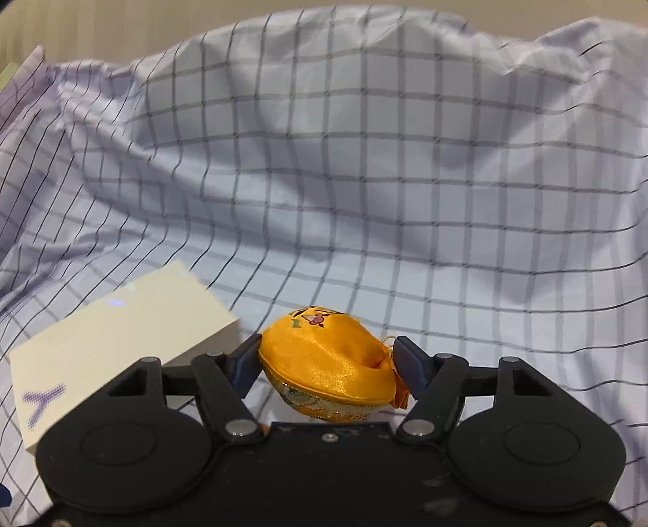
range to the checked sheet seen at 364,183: 27 centimetres
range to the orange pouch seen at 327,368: 11 centimetres
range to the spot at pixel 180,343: 16 centimetres
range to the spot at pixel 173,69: 24 centimetres
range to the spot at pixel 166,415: 5 centimetres
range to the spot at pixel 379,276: 29 centimetres
